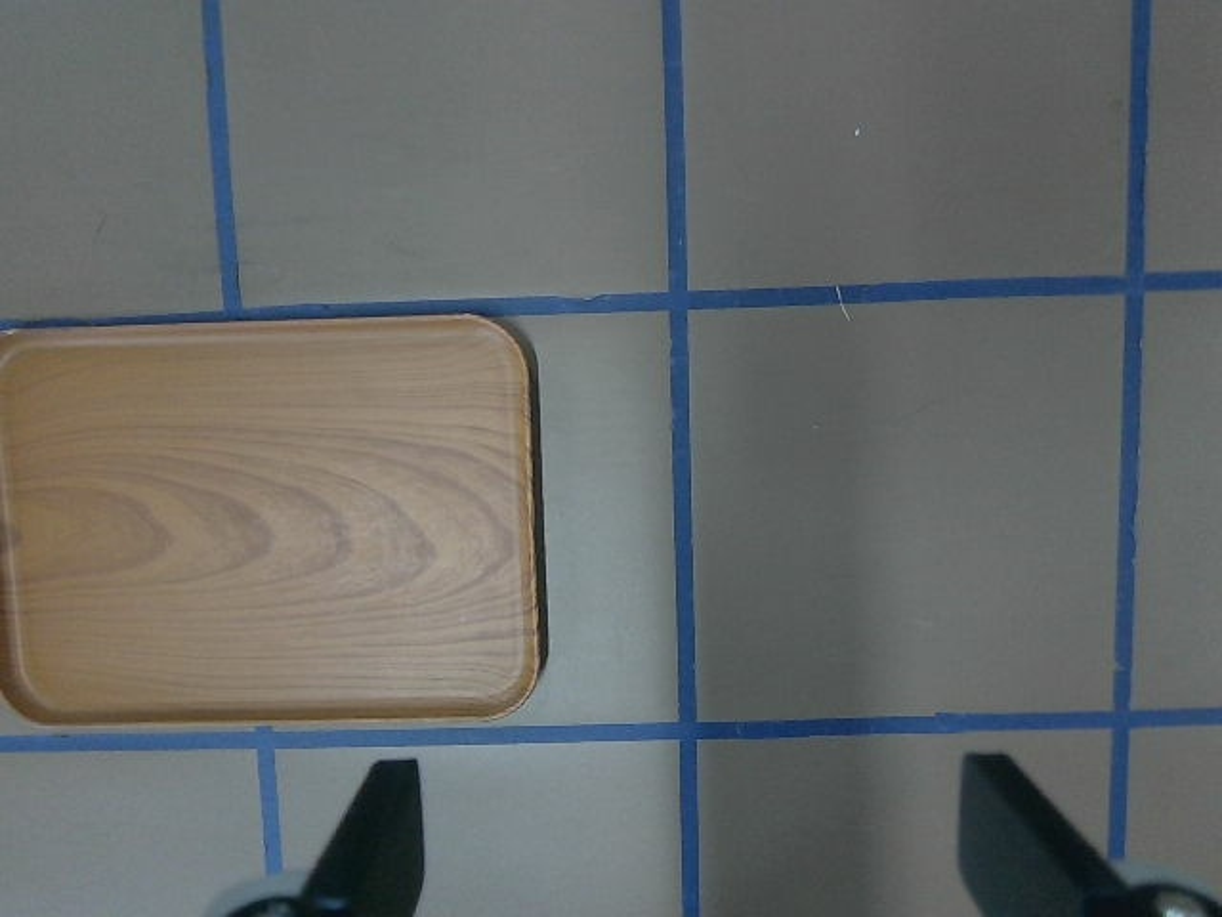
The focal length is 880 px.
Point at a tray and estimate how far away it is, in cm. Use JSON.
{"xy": [270, 520], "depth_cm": 49.6}
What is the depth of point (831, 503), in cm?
48.8
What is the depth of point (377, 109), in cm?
47.2
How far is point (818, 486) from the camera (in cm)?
48.7
